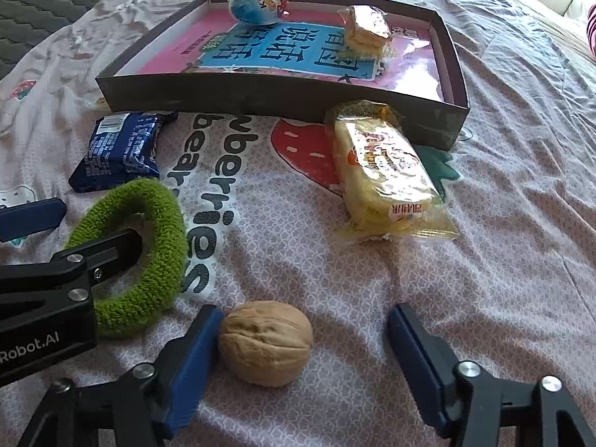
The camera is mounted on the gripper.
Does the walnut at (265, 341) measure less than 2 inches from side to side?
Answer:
yes
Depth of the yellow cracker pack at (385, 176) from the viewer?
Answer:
Its depth is about 5.3 inches.
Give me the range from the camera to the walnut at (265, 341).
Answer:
About 3.8 inches.
